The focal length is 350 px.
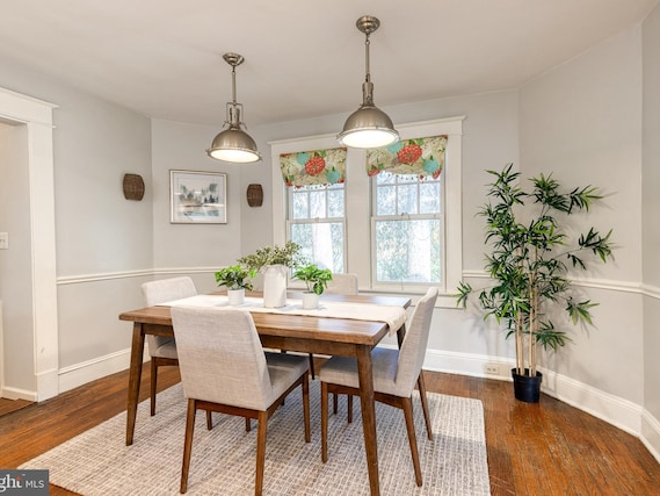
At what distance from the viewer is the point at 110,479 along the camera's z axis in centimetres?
178

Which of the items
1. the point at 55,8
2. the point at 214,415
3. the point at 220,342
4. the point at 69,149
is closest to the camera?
the point at 220,342

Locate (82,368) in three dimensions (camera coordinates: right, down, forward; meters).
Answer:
(-2.09, 1.02, 3.02)

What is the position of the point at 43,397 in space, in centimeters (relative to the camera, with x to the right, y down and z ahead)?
(-218, 114, 272)

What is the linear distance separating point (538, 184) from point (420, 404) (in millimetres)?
1787

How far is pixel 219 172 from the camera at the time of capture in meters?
3.91

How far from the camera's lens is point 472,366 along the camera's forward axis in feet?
10.0

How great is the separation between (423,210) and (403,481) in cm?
222

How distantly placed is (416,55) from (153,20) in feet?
5.46

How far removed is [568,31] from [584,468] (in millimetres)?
2520

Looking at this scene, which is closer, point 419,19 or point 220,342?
point 220,342

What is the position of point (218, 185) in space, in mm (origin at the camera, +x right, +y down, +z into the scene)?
(-1227, -693, 3897)

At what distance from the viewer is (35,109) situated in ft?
8.78

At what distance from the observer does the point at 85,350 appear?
10.0 ft

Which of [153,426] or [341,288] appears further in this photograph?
[341,288]

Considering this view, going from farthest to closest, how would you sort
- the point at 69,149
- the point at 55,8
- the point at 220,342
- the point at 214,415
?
the point at 69,149
the point at 214,415
the point at 55,8
the point at 220,342

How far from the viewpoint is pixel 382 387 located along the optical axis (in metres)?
1.72

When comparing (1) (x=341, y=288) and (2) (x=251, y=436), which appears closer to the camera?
(2) (x=251, y=436)

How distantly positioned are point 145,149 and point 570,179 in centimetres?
381

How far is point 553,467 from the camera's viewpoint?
180 cm

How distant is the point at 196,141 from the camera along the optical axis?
3853 mm

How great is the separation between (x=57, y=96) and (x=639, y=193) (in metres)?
4.21

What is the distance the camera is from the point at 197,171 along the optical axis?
12.6 ft
